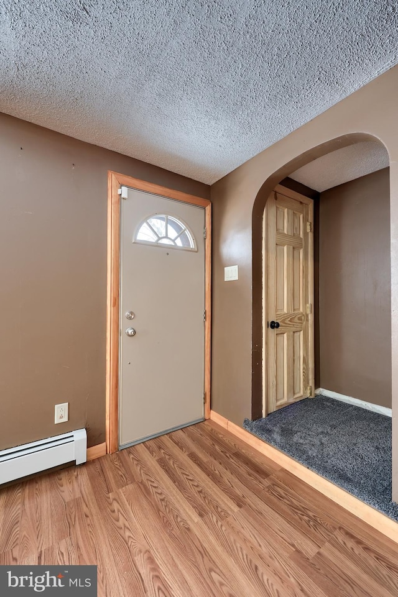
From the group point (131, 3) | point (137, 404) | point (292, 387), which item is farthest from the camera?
point (292, 387)

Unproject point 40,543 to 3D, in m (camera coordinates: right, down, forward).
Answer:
(-0.74, 1.15, 1.09)

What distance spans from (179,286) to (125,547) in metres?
1.65

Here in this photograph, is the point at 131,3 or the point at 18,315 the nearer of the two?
the point at 131,3

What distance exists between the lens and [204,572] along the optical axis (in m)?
0.99

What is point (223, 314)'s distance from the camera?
2.23m

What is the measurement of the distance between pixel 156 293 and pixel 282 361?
4.35ft

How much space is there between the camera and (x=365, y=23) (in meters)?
0.98

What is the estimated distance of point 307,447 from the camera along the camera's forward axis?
5.36 feet

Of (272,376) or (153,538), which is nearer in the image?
(153,538)

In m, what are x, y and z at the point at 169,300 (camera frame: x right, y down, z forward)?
(-0.26, 0.02, 2.07)

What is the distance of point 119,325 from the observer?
6.04ft

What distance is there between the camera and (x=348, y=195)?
2381 mm

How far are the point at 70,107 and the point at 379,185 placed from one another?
8.37 feet

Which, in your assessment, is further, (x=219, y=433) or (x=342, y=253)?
(x=342, y=253)

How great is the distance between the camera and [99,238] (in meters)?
1.79

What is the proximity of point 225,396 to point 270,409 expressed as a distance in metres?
0.41

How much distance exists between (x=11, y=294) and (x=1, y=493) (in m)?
1.19

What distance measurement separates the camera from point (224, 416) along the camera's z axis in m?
2.17

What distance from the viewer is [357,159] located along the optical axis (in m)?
1.94

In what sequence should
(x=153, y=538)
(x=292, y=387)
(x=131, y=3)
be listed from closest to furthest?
(x=131, y=3), (x=153, y=538), (x=292, y=387)

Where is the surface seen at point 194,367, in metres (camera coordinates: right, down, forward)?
(-0.04, 0.66, 2.24)

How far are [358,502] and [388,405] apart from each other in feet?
3.87
